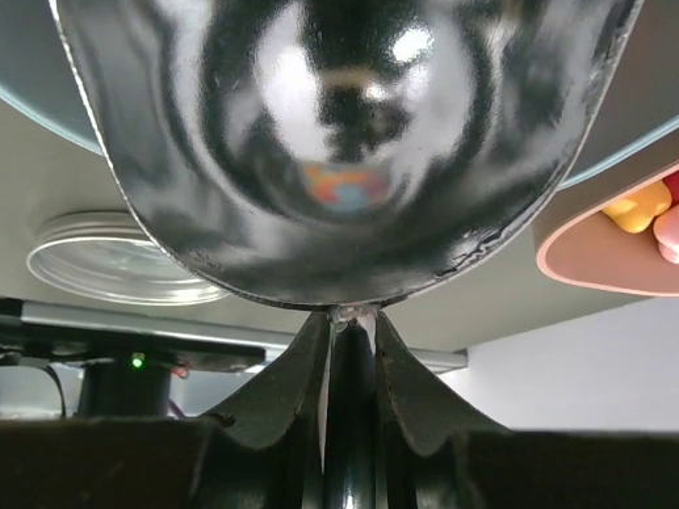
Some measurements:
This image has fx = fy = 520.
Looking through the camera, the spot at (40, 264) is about 23 cm away.
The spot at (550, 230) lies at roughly 12 cm from the camera.
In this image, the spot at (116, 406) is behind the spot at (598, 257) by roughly 21 cm.
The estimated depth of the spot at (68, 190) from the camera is 19 cm.
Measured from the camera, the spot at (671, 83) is 9 cm away.
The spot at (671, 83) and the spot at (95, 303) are 31 cm apart.
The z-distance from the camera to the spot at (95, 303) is 31 cm.
